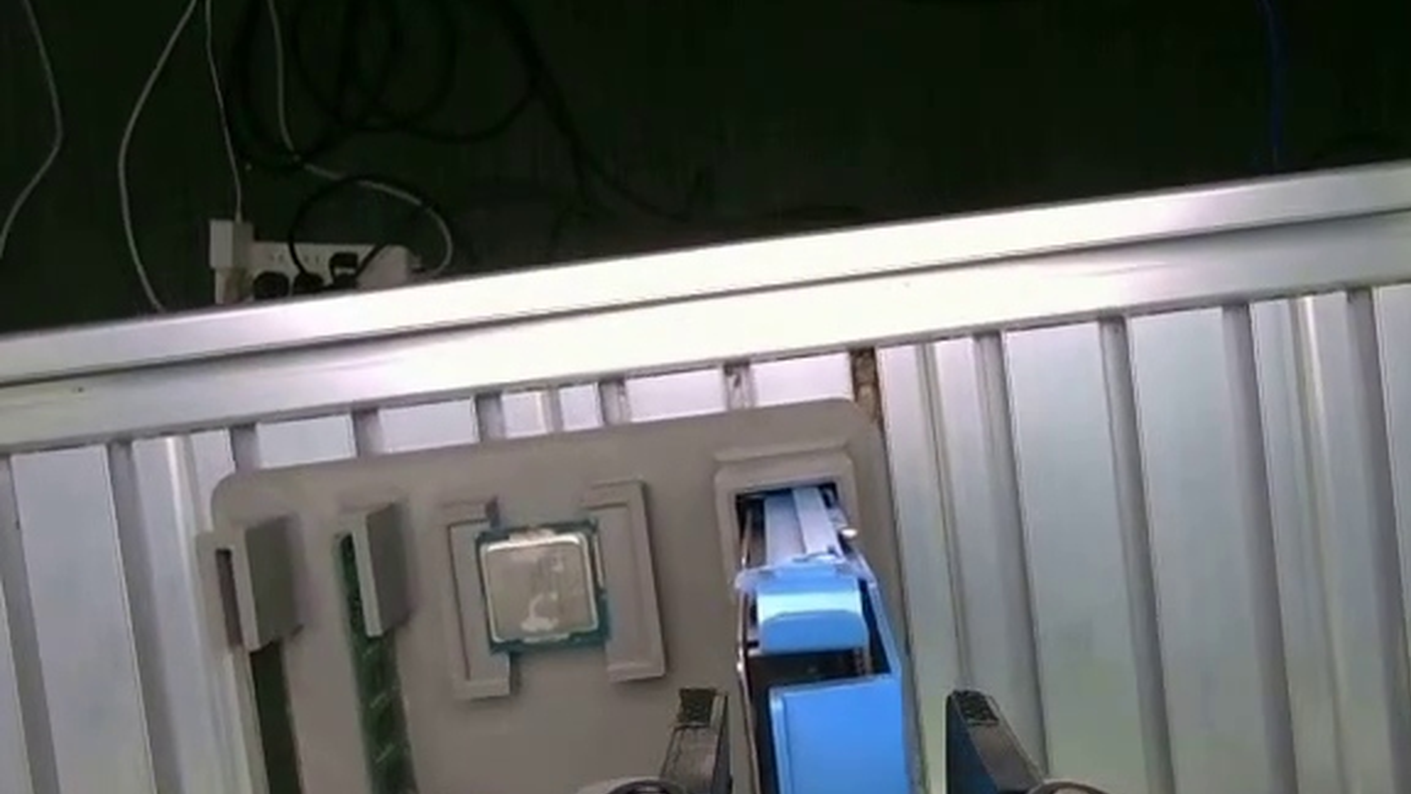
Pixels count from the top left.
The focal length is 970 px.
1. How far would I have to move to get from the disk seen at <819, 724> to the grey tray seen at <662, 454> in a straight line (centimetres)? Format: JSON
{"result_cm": 15.9}
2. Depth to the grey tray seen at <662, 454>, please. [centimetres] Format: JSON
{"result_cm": 29.9}
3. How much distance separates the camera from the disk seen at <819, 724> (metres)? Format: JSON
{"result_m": 0.149}
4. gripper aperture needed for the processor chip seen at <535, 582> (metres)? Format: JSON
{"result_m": 0.036}
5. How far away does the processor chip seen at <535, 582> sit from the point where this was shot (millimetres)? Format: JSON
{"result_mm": 287}
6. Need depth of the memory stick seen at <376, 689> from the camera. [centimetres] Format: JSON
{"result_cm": 28.4}
